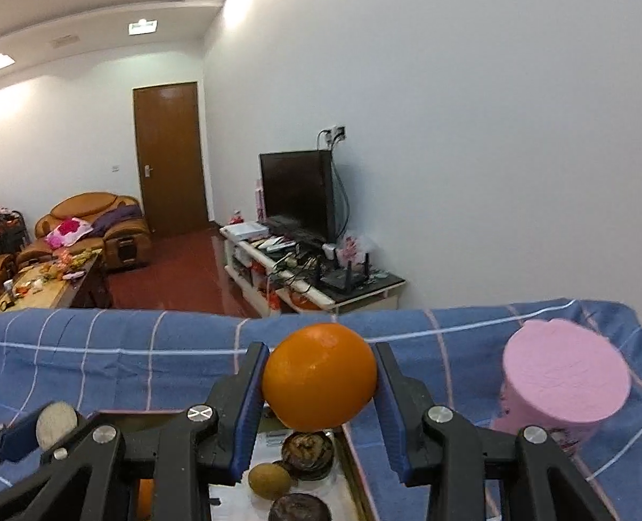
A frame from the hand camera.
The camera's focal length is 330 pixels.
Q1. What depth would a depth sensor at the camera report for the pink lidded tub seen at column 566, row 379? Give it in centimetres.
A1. ~15.6cm

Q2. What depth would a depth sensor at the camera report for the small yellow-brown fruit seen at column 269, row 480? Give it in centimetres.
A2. ~17.5cm

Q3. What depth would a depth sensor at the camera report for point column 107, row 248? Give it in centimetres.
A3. ~267.9cm

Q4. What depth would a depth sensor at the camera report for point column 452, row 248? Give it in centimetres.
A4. ~111.2cm

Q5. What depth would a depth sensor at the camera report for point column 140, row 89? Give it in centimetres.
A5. ~332.7cm

